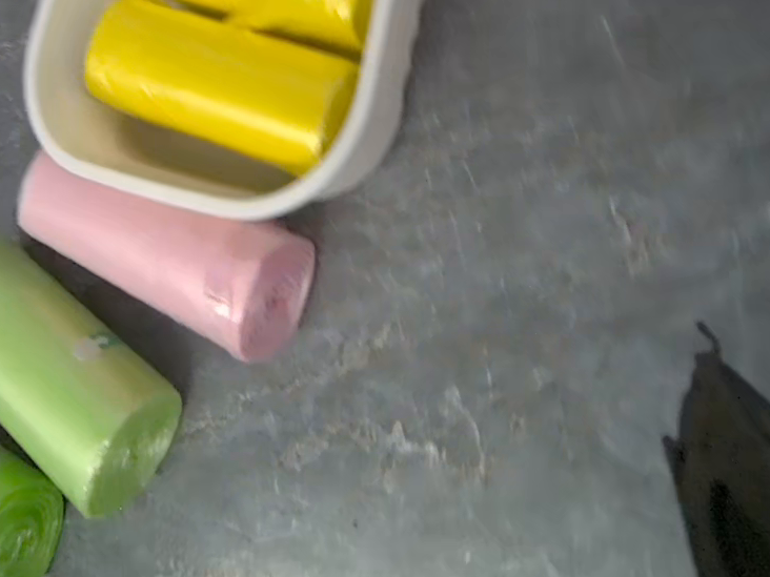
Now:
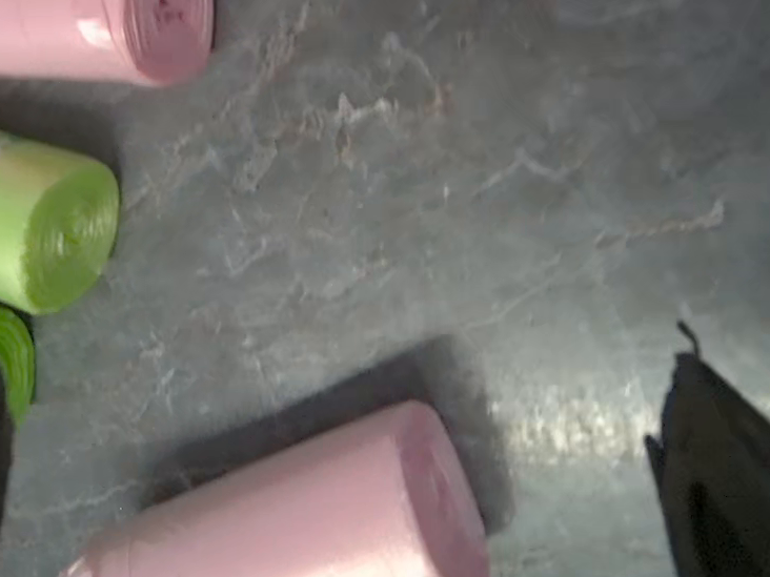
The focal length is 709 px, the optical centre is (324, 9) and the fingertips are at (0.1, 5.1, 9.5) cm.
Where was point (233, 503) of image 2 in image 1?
out of view
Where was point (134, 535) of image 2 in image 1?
out of view
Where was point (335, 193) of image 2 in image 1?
[368, 510]
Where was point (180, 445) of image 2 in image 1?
out of view
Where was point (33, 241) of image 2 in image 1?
[108, 456]
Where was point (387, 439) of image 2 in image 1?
out of view
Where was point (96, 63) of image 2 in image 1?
[206, 324]
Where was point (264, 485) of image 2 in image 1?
out of view
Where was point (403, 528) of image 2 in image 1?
out of view
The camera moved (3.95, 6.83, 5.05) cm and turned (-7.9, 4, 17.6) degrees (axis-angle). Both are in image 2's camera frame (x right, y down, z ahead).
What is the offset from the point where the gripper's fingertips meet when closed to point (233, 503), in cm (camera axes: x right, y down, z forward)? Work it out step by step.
Same point in image 1: out of view, so can't triangulate
Depth by eye ≈ 20.3 cm
Right of the camera ≈ -2.6 cm
Down from the camera ≈ 13.2 cm
Offset = (right, down, depth) - fingertips = (-2.6, 13.2, 20.3) - (0.1, 5.1, 9.5) = (-2.7, 8.1, 10.8) cm
Would the fingertips close on that exact spot? no
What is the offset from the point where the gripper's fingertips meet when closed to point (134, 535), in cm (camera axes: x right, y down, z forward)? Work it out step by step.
Same point in image 1: out of view, so can't triangulate
Depth by eye ≈ 21.3 cm
Right of the camera ≈ -5.8 cm
Down from the camera ≈ 14.8 cm
Offset = (right, down, depth) - fingertips = (-5.8, 14.8, 21.3) - (0.1, 5.1, 9.5) = (-5.9, 9.7, 11.8) cm
Would the fingertips close on that exact spot? no
